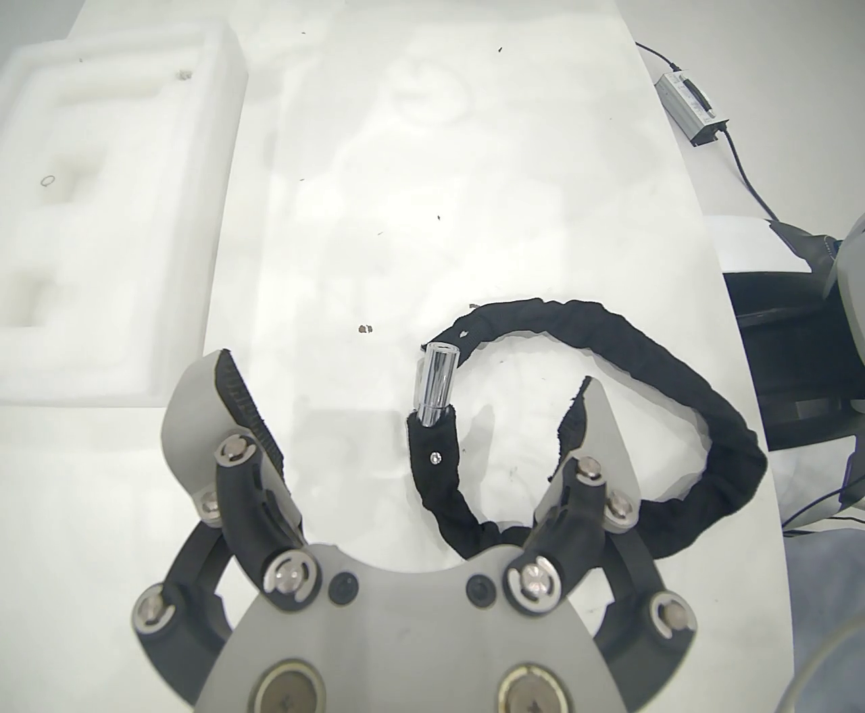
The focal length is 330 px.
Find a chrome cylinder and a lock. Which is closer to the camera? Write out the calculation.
Chrome cylinder: pixel (435, 381), depth ~ 18.0 cm
Lock: pixel (674, 384), depth ~ 20.4 cm
Depths: 18.0 < 20.4
Closer to the camera: chrome cylinder
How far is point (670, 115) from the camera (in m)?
1.07
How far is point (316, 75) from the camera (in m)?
0.27
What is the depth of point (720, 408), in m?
0.20
